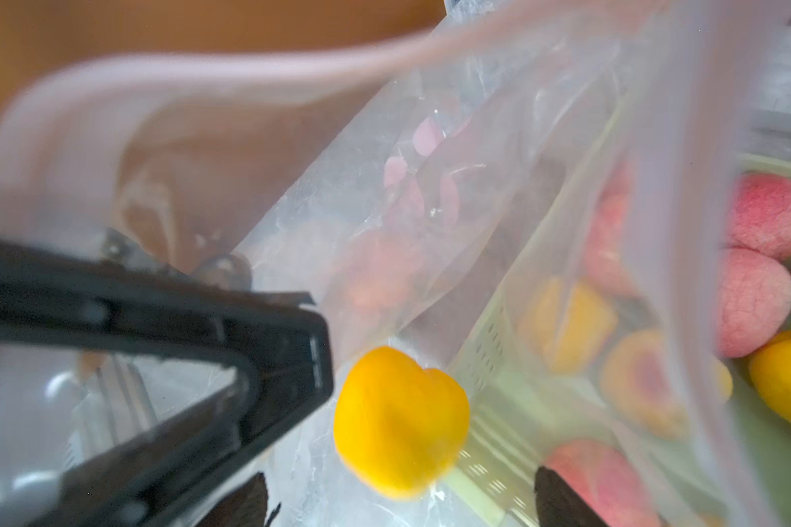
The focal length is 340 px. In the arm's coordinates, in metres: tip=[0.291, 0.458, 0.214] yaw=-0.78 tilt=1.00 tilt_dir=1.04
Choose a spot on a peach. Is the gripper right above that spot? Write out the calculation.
Peach: at (593, 468)
Spot straight below the gripper: (473, 491)
Offset right in the image ≈ 0.065 m
Offset up in the image ≈ 0.012 m
Image right, in the arm's axes = (cos(yaw), sin(yaw)) = (cos(-0.78), sin(-0.78)) = (0.711, -0.703)
Image up, in the arm's axes = (-sin(yaw), cos(yaw)) = (0.703, 0.711)
Move = offset right × image right + offset up × image up = 0.065 × (0.711, -0.703) + 0.012 × (0.703, 0.711) = (0.055, -0.037) m
Target = tip + move = (0.291, 0.458) + (0.055, -0.037) = (0.346, 0.421) m
Length of the move = √(0.055² + (-0.037)²) = 0.066 m
Lined up (within 0.02 m)? 0.066 ≥ 0.02, so no
